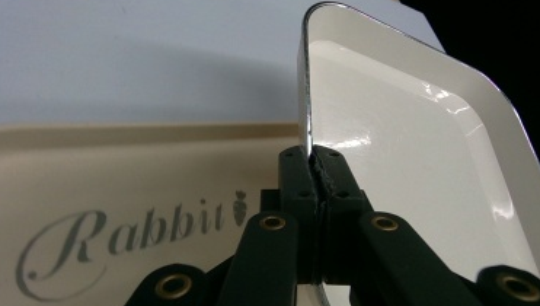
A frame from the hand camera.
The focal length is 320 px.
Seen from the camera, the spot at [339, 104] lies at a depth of 159 mm.
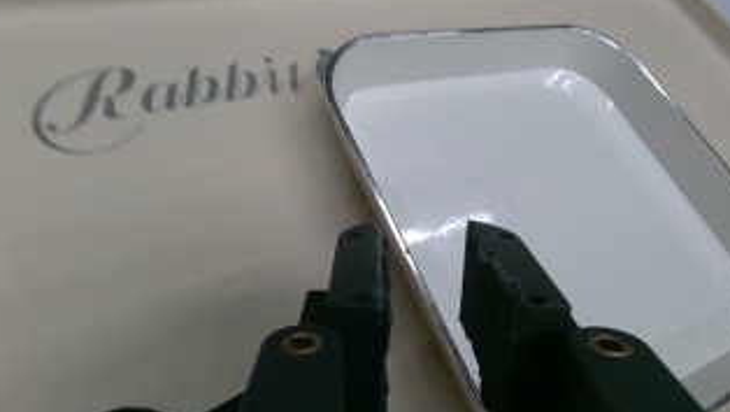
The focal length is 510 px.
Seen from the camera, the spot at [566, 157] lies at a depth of 210 mm.
